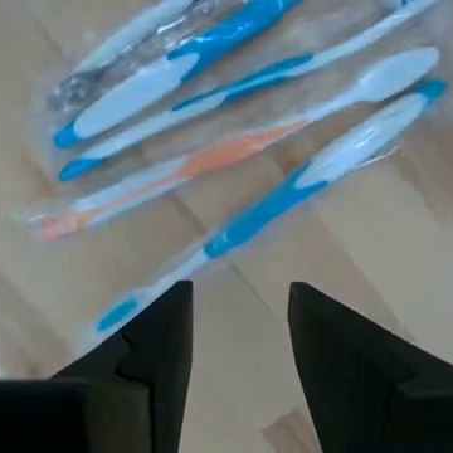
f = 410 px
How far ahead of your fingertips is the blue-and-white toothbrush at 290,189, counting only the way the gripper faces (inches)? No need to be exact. Approx. 3in.
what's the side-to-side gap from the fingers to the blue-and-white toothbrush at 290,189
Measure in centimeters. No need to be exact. I'd say 3cm to the right.
